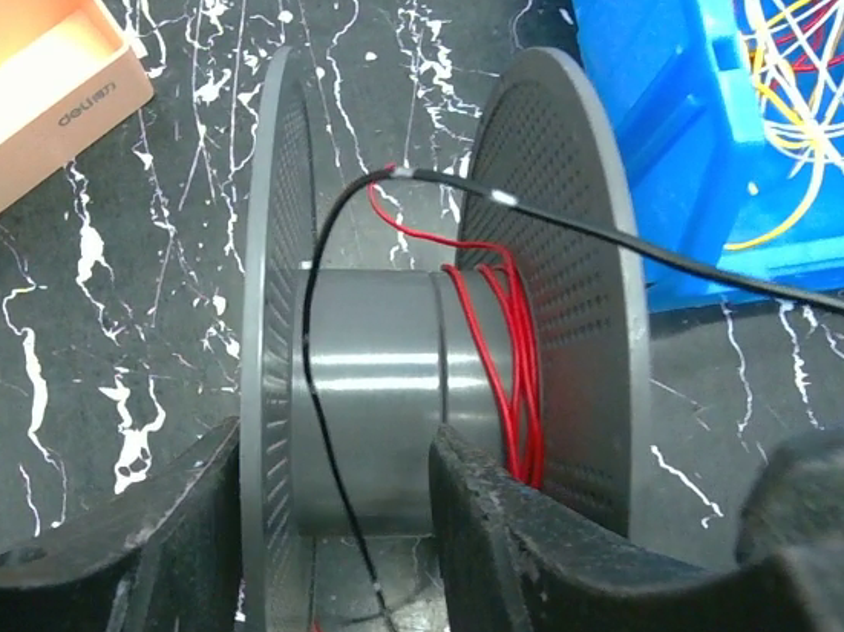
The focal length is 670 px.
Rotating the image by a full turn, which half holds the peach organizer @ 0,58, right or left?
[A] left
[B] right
A
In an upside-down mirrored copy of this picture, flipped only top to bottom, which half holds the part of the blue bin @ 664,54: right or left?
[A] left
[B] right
B
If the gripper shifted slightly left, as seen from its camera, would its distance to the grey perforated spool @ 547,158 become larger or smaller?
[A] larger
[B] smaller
A
